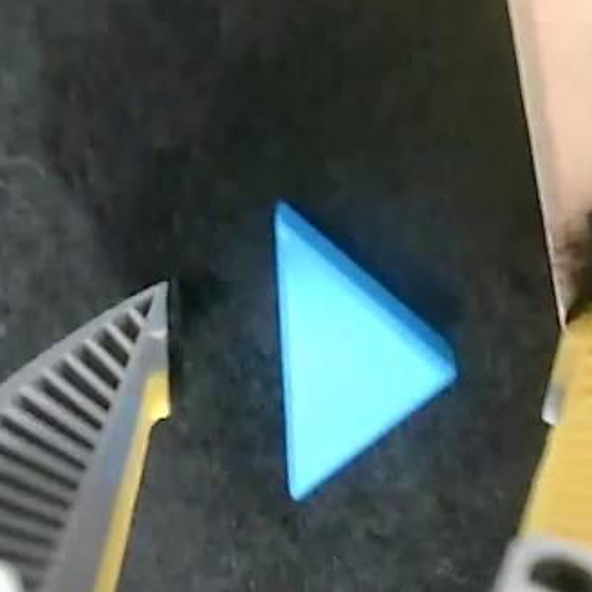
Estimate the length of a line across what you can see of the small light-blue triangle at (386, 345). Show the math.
Actual size ~ 2.5 cm
Opposite edges: (280, 351), (447, 342)
Size in the image = sqrt((447 - 280)**2 + (351 - 342)**2) = 167 px
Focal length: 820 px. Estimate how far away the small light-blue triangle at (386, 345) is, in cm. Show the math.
Depth = focal length * actual size / size in the image = 820 * 2.5 / 167 = 12.3 cm
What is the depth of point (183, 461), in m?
0.133
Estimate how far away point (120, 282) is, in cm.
11.9
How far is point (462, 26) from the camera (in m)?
0.103
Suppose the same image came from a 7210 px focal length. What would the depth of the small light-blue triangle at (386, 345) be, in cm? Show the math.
Depth = focal length * actual size / size in the image = 7210 * 2.5 / 167 = 107.9 cm
